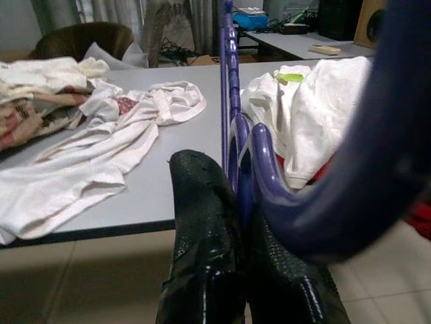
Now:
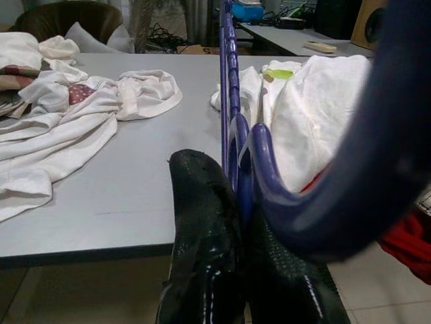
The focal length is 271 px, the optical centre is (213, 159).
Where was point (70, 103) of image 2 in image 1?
[120, 114]
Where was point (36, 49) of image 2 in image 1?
[79, 71]
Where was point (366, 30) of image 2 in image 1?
[367, 30]
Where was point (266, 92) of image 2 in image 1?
[283, 93]
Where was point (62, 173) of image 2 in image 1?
[127, 168]
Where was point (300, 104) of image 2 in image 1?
[314, 101]
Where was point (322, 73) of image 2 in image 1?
[330, 75]
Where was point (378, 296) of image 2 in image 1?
[397, 282]
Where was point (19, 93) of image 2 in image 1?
[80, 108]
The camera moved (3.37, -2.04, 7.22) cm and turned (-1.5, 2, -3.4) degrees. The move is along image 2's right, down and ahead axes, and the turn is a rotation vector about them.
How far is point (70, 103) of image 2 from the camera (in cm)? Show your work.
Same point in image 1: (120, 114)
Lens distortion: small
With the camera's turn undone = (120, 114) rotated by (1.5, -2, 3.4) degrees = (112, 100)
Disparity in x = 112 - 70 = 42 px
Pixels from centre = 112 - 213 = -101 px
Depth = (focal length * move right - pixels from centre * move ahead) / disparity = (271 * 3.37 - (-101) * 7.22) / 42 = (913.27 - (-729.22)) / 42 = 1642.49 / 42 = 39.1 cm
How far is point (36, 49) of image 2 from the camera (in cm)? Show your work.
Same point in image 1: (79, 71)
Lens distortion: small
With the camera's turn undone = (79, 71) rotated by (1.5, -2, 3.4) degrees = (72, 53)
Disparity in x = 72 - 36 = 36 px
Pixels from centre = 72 - 213 = -141 px
Depth = (focal length * move right - pixels from centre * move ahead) / disparity = (271 * 3.37 - (-141) * 7.22) / 36 = (913.27 - (-1018.02)) / 36 = 1931.29 / 36 = 53.6 cm
